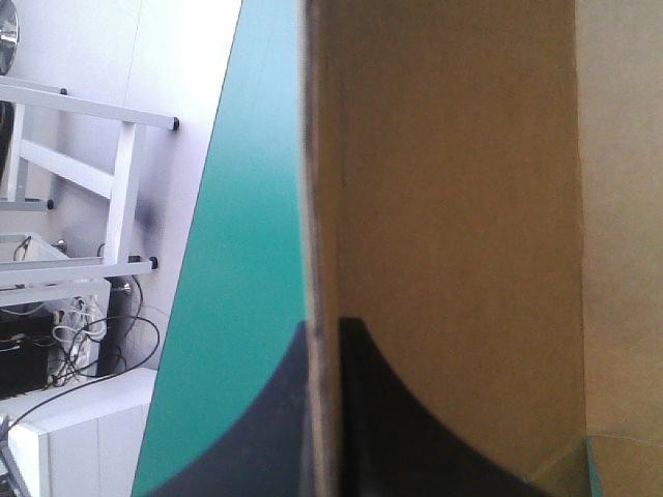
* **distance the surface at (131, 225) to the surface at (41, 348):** 0.63 metres
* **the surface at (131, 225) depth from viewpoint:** 1.98 metres
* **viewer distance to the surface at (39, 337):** 2.08 metres
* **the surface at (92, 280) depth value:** 2.03 metres
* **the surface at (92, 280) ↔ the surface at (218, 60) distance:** 0.99 metres
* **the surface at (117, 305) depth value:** 2.16 metres
